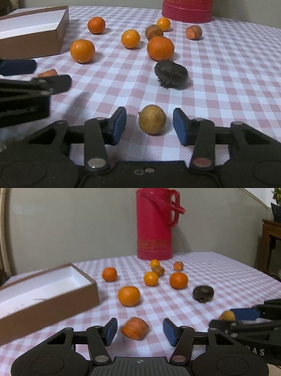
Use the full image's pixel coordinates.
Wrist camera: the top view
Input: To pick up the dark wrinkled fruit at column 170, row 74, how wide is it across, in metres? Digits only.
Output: 0.042
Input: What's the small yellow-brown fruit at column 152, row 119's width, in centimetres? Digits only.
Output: 2.4
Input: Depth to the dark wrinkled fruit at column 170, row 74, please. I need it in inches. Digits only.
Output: 8.1
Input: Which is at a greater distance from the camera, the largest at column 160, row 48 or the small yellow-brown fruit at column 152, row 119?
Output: largest
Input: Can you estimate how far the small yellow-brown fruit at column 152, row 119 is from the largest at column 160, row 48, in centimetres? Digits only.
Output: 13.8
